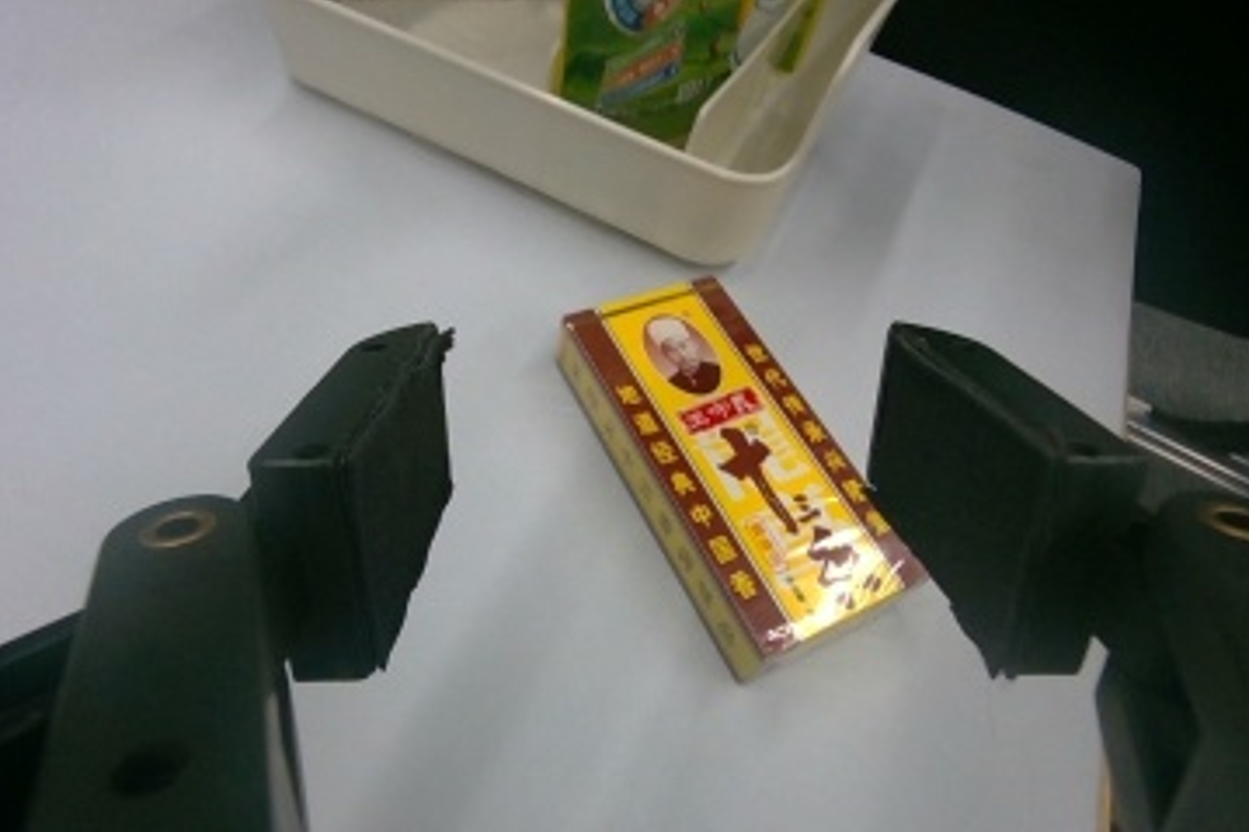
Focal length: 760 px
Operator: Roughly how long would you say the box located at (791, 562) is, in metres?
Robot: 0.119 metres
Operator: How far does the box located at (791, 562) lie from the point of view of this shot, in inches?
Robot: 8.0 inches
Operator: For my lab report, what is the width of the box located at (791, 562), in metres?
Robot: 0.062 metres
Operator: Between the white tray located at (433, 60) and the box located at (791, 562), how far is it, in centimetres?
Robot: 21.0 centimetres
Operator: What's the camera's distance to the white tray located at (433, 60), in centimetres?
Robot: 26.8 centimetres
